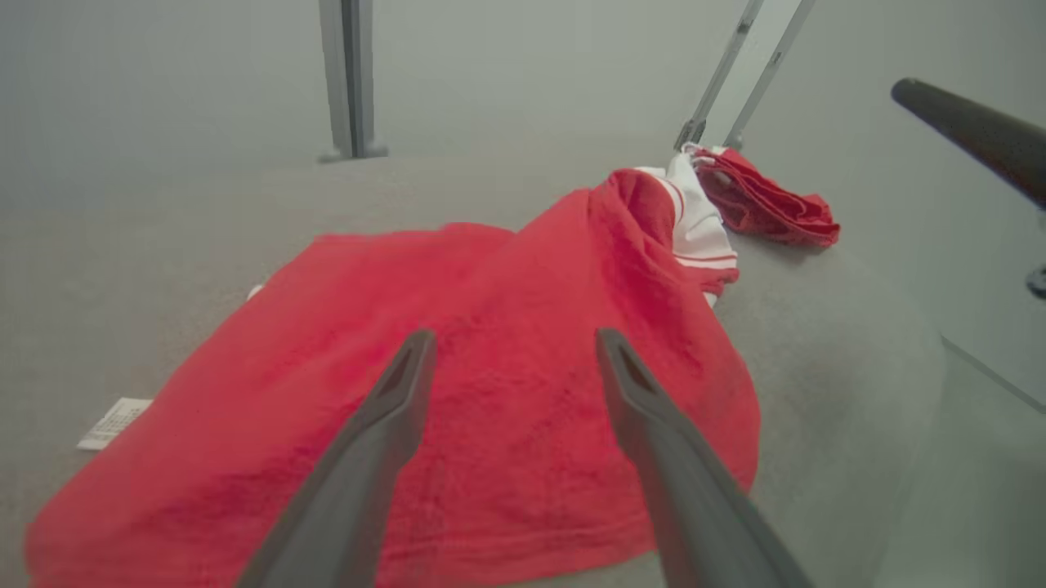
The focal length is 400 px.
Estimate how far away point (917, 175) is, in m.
0.829
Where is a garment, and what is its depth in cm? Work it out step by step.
Pixel: (764, 211)
Opposite edges: (740, 231), (768, 179)
Apparent span = √((768 - 740)² + (231 - 179)²) = 59 px
True span ≈ 5.5 cm
Depth = focal length · true span / apparent span = 400 · 5.5 / 59 = 37.3 cm
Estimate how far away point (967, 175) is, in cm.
76.4
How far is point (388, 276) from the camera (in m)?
0.215
